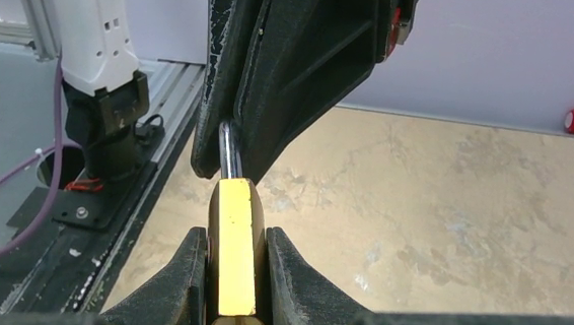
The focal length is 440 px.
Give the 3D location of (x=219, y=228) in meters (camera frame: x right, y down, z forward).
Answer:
(-0.018, 0.017, 0.112)

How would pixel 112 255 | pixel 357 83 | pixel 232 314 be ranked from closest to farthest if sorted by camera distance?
pixel 232 314 → pixel 357 83 → pixel 112 255

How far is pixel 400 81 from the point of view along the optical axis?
0.745m

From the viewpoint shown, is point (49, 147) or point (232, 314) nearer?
point (232, 314)

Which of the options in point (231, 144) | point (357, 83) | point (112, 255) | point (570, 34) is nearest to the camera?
point (231, 144)

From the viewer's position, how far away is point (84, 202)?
50.1 cm

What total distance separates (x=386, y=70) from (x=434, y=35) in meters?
0.086

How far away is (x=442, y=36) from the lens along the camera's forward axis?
68.9cm

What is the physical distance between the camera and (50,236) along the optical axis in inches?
18.22

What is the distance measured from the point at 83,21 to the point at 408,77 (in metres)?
0.513

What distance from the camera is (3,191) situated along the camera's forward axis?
508 millimetres

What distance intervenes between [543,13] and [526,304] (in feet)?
1.359

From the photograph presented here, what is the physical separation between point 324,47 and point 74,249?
404 millimetres

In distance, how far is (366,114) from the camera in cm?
70.2

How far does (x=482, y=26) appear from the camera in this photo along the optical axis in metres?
0.673

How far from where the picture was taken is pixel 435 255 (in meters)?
0.494

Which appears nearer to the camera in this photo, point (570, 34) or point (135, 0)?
point (570, 34)

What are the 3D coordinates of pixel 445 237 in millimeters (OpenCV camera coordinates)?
(179, 86, 516)

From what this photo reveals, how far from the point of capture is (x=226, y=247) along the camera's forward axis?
0.107m

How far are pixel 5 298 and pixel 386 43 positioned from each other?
0.423m

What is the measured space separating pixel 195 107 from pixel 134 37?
0.643 ft

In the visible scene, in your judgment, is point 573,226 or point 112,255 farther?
point 573,226

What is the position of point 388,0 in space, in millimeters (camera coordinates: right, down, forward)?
(36, -57, 164)
